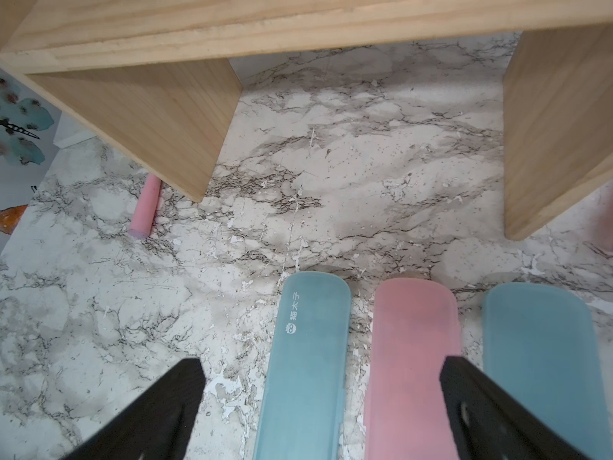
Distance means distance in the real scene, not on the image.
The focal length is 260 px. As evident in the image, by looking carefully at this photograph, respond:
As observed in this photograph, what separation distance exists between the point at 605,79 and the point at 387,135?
0.652ft

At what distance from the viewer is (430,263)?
0.263 meters

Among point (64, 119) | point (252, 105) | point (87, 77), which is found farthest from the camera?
point (64, 119)

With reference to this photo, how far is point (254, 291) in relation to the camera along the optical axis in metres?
0.305

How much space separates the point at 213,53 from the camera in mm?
133

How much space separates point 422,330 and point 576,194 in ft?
0.477

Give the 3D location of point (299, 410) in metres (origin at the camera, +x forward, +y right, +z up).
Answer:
(0.239, -0.006, -0.156)

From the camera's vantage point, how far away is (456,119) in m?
0.307

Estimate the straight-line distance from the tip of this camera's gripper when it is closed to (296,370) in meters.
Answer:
0.170

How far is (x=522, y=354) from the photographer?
0.681ft

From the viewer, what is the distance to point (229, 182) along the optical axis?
0.371 metres

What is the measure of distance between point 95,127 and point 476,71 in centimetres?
43.2

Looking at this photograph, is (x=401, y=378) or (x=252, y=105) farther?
(x=252, y=105)

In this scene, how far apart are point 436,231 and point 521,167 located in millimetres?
91

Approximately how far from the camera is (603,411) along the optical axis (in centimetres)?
18.3

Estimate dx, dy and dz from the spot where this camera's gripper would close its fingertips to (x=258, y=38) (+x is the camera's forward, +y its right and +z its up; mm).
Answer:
(24, -26, 133)

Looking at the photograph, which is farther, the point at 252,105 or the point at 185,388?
the point at 252,105

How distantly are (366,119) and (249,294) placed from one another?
0.259m

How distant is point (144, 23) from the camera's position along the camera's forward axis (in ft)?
0.459

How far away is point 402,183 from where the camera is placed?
11.77 inches

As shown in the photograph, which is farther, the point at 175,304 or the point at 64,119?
the point at 64,119

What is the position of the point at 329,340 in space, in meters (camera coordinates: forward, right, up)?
(0.248, 0.023, -0.099)

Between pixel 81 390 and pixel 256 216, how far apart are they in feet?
0.950

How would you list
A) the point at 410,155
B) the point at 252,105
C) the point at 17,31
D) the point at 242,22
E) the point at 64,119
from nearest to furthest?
the point at 242,22, the point at 17,31, the point at 410,155, the point at 252,105, the point at 64,119

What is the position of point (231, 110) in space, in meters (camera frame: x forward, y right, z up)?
(0.409, -0.117, 0.176)

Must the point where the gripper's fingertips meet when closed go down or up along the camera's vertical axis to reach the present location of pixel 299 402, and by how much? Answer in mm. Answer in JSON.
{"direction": "down", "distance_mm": 99}

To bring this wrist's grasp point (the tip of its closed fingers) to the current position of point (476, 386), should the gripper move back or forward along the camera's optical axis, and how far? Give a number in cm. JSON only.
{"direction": "back", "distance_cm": 2.0}
